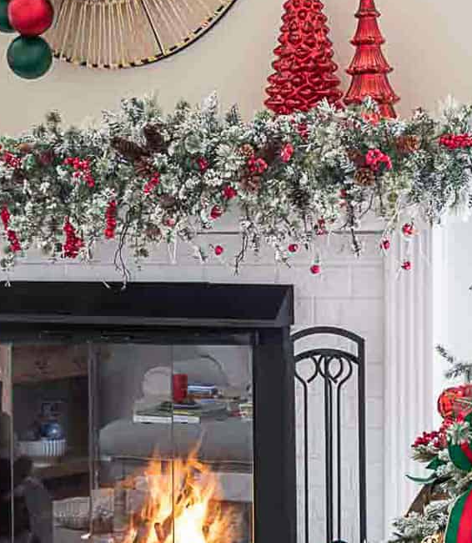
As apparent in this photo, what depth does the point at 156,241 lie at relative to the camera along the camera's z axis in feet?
11.3

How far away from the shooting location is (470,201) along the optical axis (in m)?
3.34

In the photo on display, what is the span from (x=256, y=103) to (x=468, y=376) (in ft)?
5.31

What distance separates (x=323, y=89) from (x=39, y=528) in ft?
4.81

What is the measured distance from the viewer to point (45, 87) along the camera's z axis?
3815mm

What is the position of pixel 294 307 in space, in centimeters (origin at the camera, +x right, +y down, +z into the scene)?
(15, 9, 367)

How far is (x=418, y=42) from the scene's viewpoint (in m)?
3.44

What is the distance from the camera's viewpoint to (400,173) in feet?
10.5

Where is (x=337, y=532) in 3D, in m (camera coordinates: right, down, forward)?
(0.26, 0.67, 3.66)

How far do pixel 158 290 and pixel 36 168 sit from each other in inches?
19.6

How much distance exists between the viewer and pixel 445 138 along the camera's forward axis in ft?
10.5

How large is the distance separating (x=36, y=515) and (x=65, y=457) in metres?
0.19

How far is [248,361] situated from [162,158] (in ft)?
2.12

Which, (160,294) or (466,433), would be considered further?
(160,294)

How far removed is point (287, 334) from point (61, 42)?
986 millimetres

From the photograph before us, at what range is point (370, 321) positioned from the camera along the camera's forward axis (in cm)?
360

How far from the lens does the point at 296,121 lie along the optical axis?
3.26m

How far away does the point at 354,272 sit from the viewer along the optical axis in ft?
11.8

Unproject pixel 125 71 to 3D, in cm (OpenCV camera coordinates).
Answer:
(-29, -53, 375)
